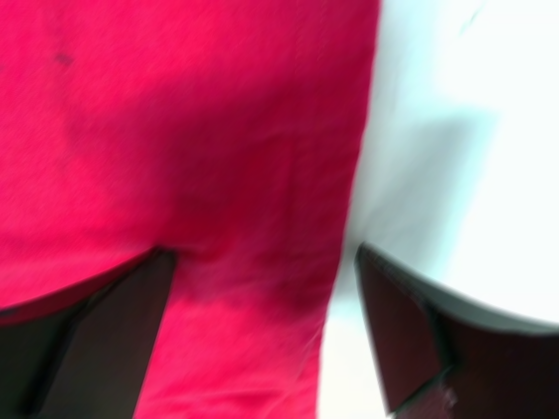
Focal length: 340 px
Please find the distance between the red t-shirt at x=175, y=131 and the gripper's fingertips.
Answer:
Approx. 0.064 m.
